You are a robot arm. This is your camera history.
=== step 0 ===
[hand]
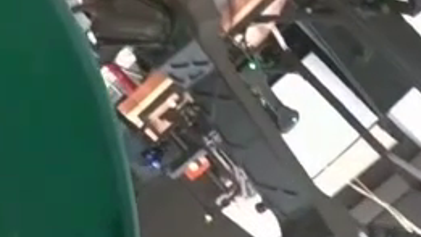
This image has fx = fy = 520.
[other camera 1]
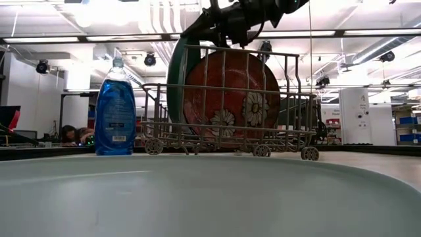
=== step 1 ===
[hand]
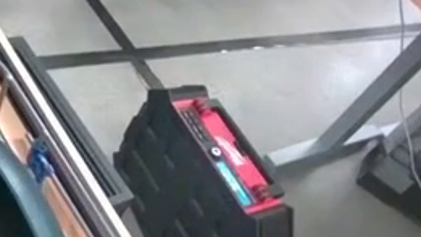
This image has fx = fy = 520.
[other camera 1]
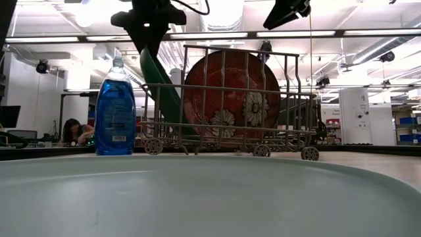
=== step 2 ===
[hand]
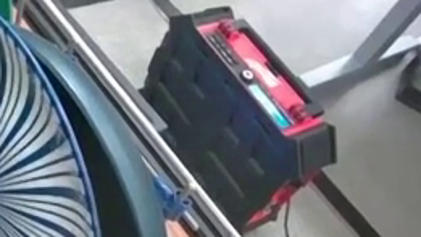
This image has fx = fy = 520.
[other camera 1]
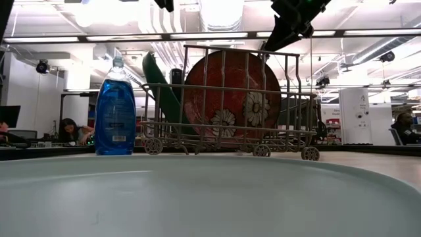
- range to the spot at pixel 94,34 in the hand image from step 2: 180.5 cm
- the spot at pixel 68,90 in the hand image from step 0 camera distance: 11.5 cm
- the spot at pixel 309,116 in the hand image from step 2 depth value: 131.7 cm
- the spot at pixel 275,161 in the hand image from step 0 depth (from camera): 48.1 cm
